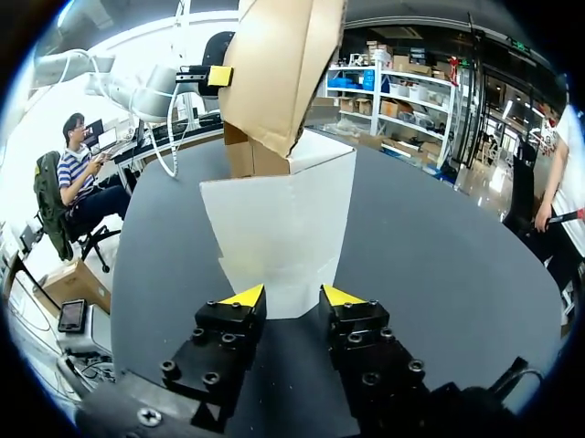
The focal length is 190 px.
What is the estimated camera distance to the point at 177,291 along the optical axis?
0.543 feet

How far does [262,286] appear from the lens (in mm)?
105

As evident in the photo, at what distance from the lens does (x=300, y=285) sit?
11.3 cm

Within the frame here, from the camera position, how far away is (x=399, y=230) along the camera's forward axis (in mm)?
246

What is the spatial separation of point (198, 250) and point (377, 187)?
32.6cm

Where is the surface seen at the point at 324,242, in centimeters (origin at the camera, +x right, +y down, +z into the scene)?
(1.6, 1.2, 10.3)

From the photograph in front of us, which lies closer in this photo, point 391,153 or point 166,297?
point 166,297

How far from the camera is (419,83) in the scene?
1.71 meters

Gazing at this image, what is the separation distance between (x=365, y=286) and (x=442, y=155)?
8.223 feet

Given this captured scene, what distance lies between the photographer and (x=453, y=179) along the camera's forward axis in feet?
5.67

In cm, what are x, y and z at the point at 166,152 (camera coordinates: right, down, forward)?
(-90.3, -47.1, 108.4)

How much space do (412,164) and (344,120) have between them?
5.570ft

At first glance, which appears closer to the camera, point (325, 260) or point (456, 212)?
point (325, 260)

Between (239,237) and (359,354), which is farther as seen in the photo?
(239,237)

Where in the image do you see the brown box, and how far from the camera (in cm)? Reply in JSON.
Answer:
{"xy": [274, 65], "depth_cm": 7.3}

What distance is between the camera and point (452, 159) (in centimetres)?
178.1

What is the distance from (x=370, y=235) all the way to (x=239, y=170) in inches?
8.72

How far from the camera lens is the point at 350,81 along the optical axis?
8.355ft
